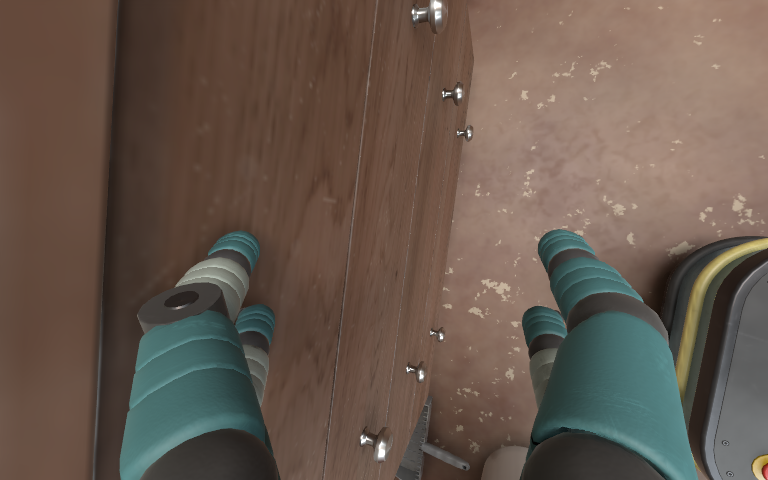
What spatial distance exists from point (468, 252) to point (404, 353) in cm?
42.2

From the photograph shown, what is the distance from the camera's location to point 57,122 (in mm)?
64

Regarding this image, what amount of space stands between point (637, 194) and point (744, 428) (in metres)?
0.450

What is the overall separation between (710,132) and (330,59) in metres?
0.855

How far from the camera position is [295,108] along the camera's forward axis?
15.1cm

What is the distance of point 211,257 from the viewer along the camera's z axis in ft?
0.316

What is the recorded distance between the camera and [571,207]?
2.304ft

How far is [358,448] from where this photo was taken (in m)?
0.314

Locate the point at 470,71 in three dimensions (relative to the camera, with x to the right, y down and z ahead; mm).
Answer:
(205, -398, 677)

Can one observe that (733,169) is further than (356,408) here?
Yes

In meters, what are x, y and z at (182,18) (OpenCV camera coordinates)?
(-0.067, -0.074, 0.095)

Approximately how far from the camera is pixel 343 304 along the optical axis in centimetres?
23.4

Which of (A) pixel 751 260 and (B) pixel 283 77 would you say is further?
(A) pixel 751 260

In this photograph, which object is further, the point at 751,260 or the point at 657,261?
the point at 657,261

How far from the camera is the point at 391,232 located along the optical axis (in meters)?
0.317

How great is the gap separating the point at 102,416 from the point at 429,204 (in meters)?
0.430

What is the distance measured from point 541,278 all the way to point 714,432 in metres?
0.367

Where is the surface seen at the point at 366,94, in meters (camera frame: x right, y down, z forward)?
(-0.014, -0.113, 0.223)

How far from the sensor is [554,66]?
0.709 m

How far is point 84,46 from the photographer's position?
0.218 feet

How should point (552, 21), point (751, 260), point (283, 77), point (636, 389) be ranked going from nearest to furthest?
point (636, 389), point (283, 77), point (751, 260), point (552, 21)

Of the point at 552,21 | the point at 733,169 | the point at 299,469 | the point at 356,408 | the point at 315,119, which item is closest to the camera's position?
the point at 315,119

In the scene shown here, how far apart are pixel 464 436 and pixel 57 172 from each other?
983 millimetres
